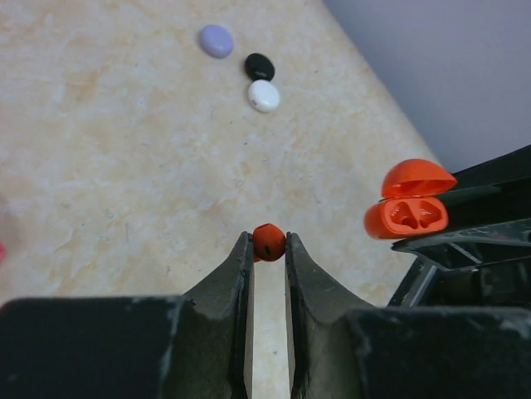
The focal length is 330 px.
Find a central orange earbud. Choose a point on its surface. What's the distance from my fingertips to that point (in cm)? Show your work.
Where the fingertips would meet: pixel (271, 241), depth ≈ 14.9 cm
Central orange earbud: pixel (268, 237), depth ≈ 13.8 cm
Ahead = object depth - fingertip depth = 13.8 - 14.9 = -1.1 cm
Right of the fingertips ≈ -0.2 cm
Down from the fingertips ≈ -0.3 cm
Total distance = √(ahead² + right² + down²) = √((-1.1)² + (-0.2)² + (-0.3)²) = 1.2 cm
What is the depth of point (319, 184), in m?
0.48
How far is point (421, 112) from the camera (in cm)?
70.6
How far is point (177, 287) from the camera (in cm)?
33.0
